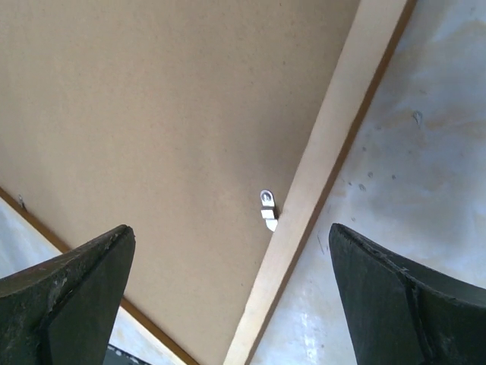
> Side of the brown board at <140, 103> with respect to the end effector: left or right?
Left!
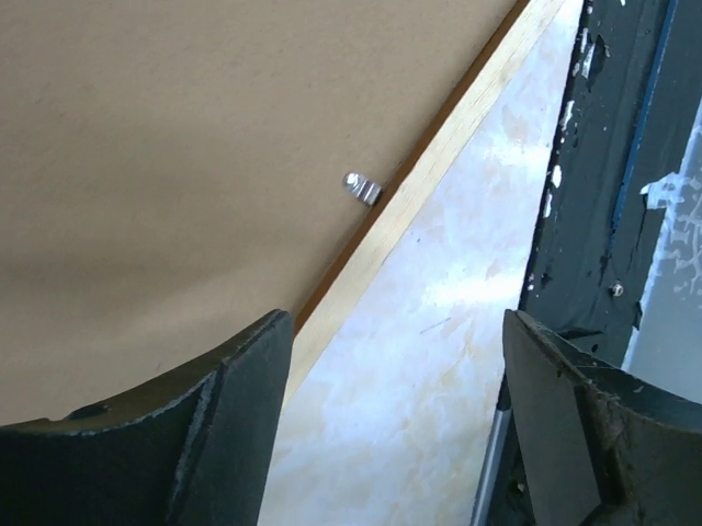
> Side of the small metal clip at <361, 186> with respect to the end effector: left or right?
Left!
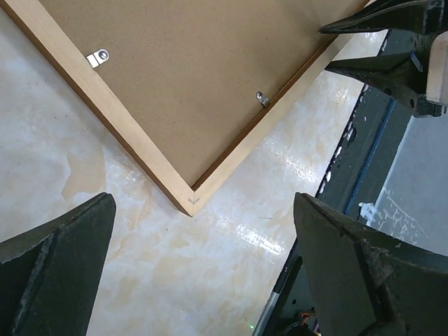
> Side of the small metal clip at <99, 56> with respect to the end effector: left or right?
Left!
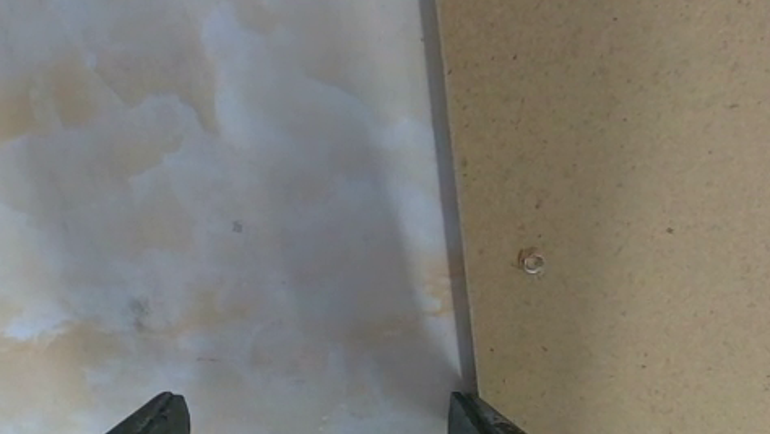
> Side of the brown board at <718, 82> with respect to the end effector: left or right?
Right!
